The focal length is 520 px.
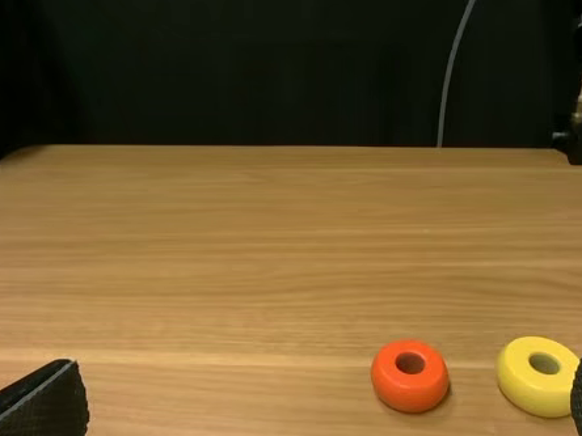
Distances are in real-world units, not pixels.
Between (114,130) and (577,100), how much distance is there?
589mm

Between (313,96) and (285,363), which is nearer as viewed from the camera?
(285,363)

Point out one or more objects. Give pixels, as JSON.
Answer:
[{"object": "orange ring", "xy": [408, 376]}]

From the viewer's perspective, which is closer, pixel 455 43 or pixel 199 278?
pixel 199 278

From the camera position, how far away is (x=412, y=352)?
0.29 meters

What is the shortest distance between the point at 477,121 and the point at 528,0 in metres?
0.16

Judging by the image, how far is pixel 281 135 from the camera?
697 millimetres

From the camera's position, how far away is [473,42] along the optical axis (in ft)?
2.05

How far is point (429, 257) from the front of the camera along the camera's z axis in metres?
0.41

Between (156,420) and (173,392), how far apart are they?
20 millimetres

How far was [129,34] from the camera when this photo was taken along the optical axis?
25.43 inches

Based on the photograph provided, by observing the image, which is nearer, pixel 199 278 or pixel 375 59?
pixel 199 278

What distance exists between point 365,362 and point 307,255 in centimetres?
12.4

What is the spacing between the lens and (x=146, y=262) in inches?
16.56

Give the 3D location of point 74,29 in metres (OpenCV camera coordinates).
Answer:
(-0.270, -0.236, 0.646)

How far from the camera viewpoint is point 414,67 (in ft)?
2.11

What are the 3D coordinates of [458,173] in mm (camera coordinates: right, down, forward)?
(182, -48, 547)

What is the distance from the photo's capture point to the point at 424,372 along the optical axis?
280 millimetres
